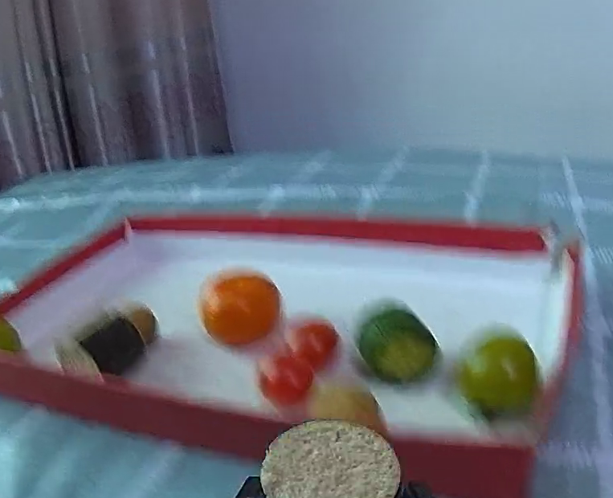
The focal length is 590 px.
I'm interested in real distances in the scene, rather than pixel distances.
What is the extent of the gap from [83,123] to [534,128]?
886 mm

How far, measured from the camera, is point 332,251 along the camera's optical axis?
39.0 cm

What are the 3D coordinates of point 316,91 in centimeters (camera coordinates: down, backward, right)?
(-35.5, -132.5, 2.1)

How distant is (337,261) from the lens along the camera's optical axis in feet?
1.27

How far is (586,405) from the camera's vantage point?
237 millimetres

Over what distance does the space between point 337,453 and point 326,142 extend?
4.165 feet

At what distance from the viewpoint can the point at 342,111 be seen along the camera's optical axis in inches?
51.49

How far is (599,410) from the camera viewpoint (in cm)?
23.2

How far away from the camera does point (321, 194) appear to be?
21.79 inches

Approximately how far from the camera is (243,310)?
304 millimetres

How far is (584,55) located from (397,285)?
84.5 centimetres

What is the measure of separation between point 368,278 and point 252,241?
9.0 cm

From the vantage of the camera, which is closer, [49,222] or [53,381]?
[53,381]

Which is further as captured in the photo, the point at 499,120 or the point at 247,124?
the point at 247,124

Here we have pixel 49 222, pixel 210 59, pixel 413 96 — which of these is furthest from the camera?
pixel 210 59

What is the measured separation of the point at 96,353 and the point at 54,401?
0.03 m

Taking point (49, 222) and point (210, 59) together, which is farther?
point (210, 59)

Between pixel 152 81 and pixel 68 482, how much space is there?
1.25 m

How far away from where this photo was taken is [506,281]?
0.34 m

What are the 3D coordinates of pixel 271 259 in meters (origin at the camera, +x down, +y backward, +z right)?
(0.007, -0.408, -0.024)

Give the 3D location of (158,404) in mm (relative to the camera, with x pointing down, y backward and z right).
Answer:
(62, -234, -61)

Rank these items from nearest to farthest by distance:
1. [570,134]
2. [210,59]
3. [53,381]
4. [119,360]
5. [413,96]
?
[53,381] → [119,360] → [570,134] → [413,96] → [210,59]

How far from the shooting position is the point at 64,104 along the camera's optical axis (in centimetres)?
114.0
